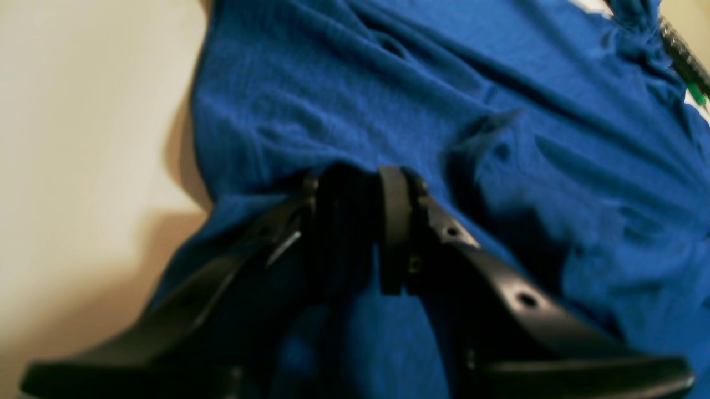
Input: How far is the spot at (599, 346) from where the picture was taken (mm)? Answer in JSON.
Output: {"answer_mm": 51}
Input: The spot at (166, 337) — depth (mm)? Answer in JSON.
Output: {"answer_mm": 52}
Input: The spot at (522, 292): more than 90 mm from the lens or not? Answer in JSON.
Output: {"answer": false}
